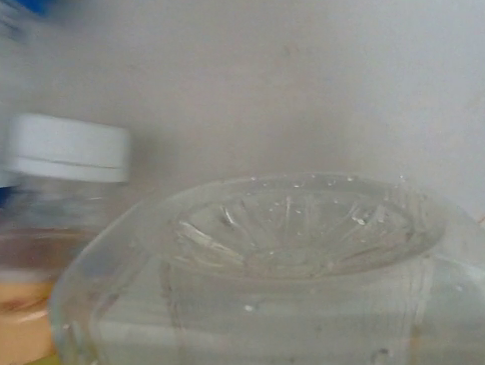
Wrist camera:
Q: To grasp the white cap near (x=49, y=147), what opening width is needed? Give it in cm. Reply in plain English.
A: In reality, the white cap near (x=49, y=147) is 1.6 cm wide.
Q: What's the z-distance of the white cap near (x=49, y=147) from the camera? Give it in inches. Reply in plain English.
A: The range from the camera to the white cap near (x=49, y=147) is 4.2 in.
